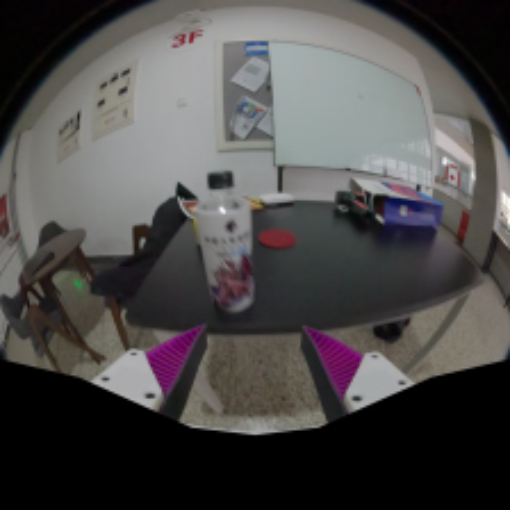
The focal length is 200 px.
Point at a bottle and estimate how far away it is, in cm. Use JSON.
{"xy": [224, 219], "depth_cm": 21.2}
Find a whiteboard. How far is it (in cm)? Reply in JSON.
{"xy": [331, 108], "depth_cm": 81.6}
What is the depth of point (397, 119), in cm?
78.2
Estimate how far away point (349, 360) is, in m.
0.096
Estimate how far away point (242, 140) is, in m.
1.262
